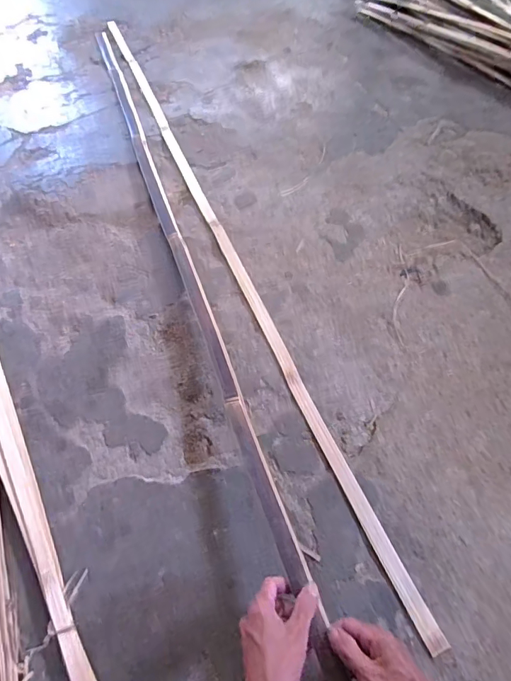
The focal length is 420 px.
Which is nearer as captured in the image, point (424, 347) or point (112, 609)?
point (112, 609)

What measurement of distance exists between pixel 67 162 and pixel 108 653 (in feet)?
3.532

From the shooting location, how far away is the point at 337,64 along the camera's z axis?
51.13 inches

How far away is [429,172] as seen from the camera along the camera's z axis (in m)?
1.013

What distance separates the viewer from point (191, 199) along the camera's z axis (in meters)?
0.987

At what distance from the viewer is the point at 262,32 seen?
145.3 centimetres

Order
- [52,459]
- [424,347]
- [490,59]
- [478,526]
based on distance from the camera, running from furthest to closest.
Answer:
[490,59] > [424,347] > [52,459] > [478,526]

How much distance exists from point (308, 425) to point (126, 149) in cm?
87.3

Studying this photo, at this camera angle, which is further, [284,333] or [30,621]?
[284,333]

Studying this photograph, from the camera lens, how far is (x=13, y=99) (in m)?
1.274

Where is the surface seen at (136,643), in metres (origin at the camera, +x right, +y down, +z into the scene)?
(-0.152, 0.385, 0.548)

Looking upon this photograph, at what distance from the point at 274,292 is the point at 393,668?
591 millimetres

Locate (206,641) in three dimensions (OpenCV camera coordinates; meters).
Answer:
(-0.063, 0.383, 0.553)

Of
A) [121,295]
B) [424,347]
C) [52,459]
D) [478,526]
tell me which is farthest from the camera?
[121,295]

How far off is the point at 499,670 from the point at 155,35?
1.867 meters

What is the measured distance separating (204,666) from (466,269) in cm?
79.9

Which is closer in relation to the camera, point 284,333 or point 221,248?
point 284,333

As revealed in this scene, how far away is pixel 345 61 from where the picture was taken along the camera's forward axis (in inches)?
51.48

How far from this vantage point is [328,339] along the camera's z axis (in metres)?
0.776

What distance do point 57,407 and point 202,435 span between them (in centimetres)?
26.0

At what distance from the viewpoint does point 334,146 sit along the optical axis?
1.068 metres

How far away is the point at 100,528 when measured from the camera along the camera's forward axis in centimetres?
62.1

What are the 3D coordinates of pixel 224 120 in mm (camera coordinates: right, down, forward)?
(-86, -612, 1159)
